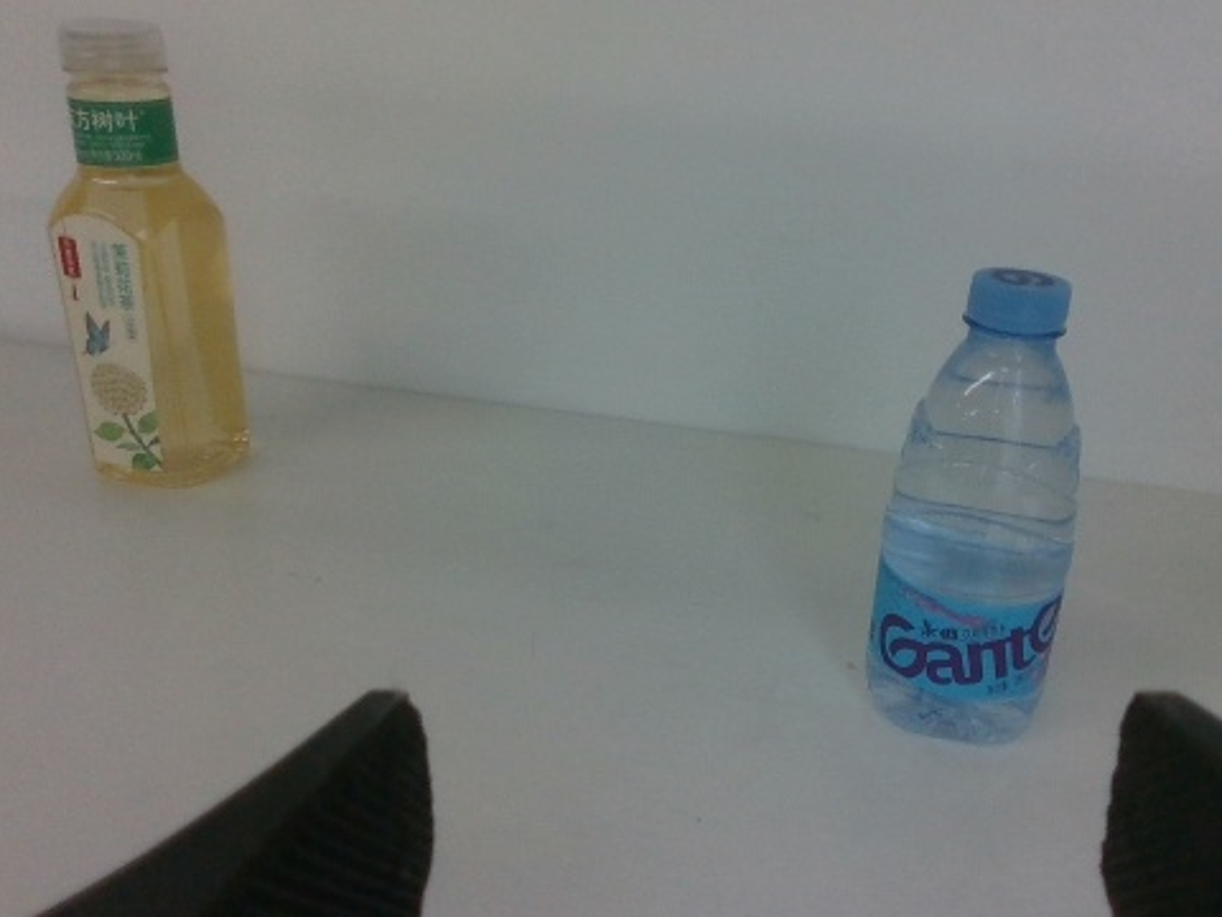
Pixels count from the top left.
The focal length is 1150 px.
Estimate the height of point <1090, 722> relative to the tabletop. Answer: 0 millimetres
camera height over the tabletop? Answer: 257 millimetres
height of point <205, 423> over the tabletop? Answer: 31 millimetres
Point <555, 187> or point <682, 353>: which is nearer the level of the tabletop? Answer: Point <682, 353>
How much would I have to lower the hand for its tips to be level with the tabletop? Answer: 181 millimetres
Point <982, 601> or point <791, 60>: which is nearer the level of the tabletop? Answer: Point <982, 601>
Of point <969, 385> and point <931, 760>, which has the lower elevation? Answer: Point <931, 760>
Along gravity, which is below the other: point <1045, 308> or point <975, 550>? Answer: Point <975, 550>
